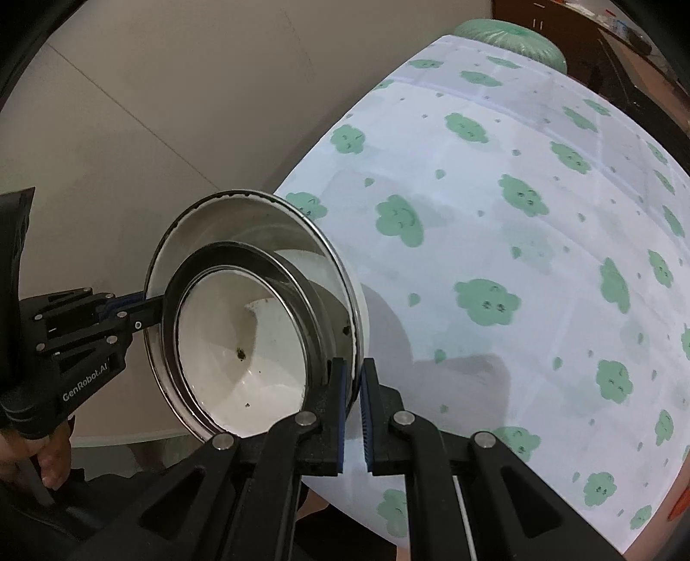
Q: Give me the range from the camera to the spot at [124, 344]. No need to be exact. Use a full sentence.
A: Relative to the camera, the spot at [124, 344] sits at a depth of 10 centimeters.
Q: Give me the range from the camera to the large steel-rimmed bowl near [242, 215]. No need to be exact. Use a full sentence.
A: Relative to the camera, the large steel-rimmed bowl near [242, 215] sits at a depth of 14 centimeters.
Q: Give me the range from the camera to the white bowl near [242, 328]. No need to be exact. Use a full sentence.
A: Relative to the camera, the white bowl near [242, 328] sits at a depth of 17 centimeters.
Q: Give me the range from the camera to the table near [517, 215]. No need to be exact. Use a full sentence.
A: Relative to the camera, the table near [517, 215] sits at a depth of 24 centimeters.
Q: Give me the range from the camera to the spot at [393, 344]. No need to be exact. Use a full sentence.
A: Relative to the camera, the spot at [393, 344] sits at a depth of 25 centimeters.
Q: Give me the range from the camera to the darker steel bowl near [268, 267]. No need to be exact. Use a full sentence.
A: Relative to the camera, the darker steel bowl near [268, 267] sits at a depth of 13 centimeters.
